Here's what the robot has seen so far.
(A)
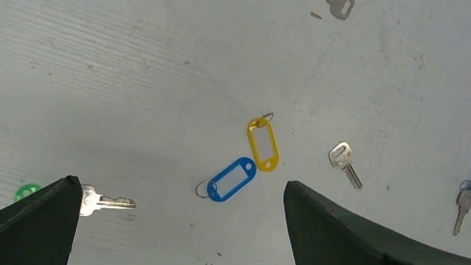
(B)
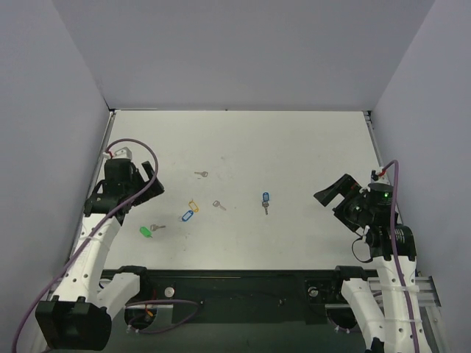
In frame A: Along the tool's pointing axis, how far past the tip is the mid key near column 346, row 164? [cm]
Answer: 13.2cm in the pointing direction.
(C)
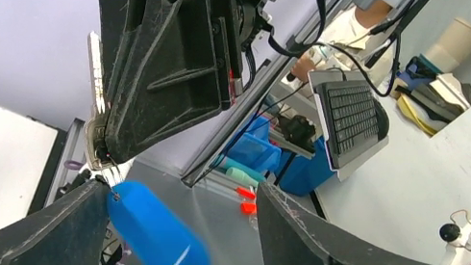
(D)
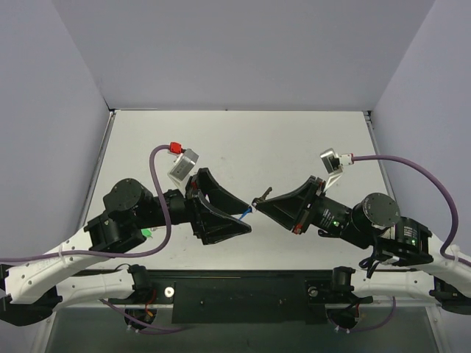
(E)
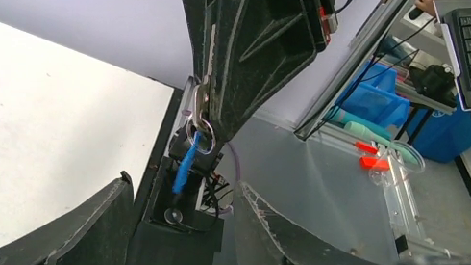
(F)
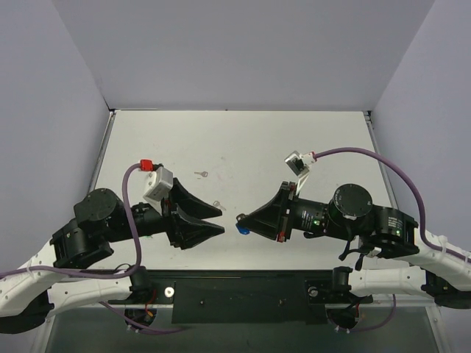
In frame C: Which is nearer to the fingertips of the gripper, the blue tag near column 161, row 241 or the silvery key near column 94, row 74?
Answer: It would be the blue tag.
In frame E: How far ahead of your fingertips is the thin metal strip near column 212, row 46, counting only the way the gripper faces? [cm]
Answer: I'd say 6.2cm.
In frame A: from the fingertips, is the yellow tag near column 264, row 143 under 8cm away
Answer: No
